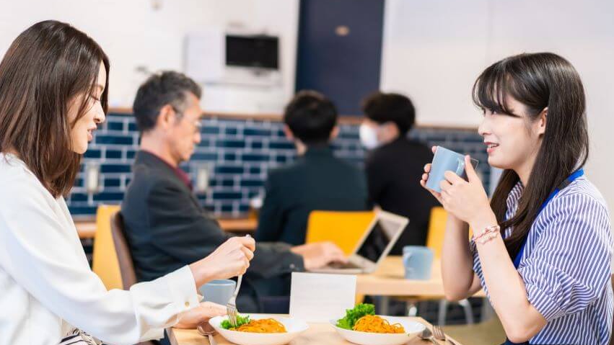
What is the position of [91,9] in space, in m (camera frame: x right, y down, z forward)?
(-0.81, -0.62, 3.05)

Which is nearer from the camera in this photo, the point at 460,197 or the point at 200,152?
the point at 460,197

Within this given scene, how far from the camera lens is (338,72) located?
643 cm

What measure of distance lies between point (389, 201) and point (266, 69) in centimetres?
279

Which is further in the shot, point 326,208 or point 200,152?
point 200,152

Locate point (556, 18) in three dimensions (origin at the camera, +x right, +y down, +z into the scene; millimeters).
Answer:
(1099, -680, 3550)

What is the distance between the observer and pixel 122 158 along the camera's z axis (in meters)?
3.98

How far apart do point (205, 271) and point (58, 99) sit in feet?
1.51

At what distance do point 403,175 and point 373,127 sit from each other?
39 cm

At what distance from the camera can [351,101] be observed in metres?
6.42

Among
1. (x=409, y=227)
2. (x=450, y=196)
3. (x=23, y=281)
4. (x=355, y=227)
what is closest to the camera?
(x=23, y=281)

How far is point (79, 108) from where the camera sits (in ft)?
5.46

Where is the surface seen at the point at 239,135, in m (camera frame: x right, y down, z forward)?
(-0.36, -0.20, 4.34)

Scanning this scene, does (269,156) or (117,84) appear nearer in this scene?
(269,156)

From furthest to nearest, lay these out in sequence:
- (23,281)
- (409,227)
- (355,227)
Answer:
(409,227)
(355,227)
(23,281)

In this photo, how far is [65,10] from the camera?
109 inches

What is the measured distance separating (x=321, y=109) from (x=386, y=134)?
684mm

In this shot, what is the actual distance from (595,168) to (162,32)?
424cm

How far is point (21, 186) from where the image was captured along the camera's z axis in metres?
1.53

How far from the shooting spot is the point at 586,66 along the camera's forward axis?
325 cm

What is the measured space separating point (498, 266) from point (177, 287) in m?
0.67

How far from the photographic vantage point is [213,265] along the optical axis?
1710mm

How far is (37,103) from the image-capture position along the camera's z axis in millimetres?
1587
